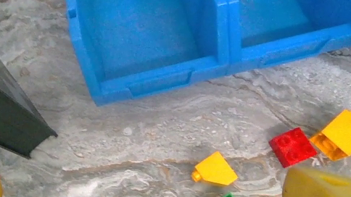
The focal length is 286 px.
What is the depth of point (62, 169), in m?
0.326
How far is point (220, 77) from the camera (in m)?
0.356
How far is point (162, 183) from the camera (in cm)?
30.9
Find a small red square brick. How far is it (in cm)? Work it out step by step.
Position in the image: (292, 146)
Edge pixels: (275, 156), (308, 139)
Apparent size = √((308 - 275)² + (156 - 139)²) = 37 px
Physical size ≈ 3.7 cm
Depth = focal length × physical size / apparent size = 286 × 3.7 / 37 = 28.6 cm
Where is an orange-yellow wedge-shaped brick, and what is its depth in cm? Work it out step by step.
Position in the image: (216, 169)
Edge pixels: (202, 182), (227, 163)
Apparent size = √((227 - 202)² + (182 - 163)²) = 31 px
Physical size ≈ 3.1 cm
Depth = focal length × physical size / apparent size = 286 × 3.1 / 31 = 28.6 cm
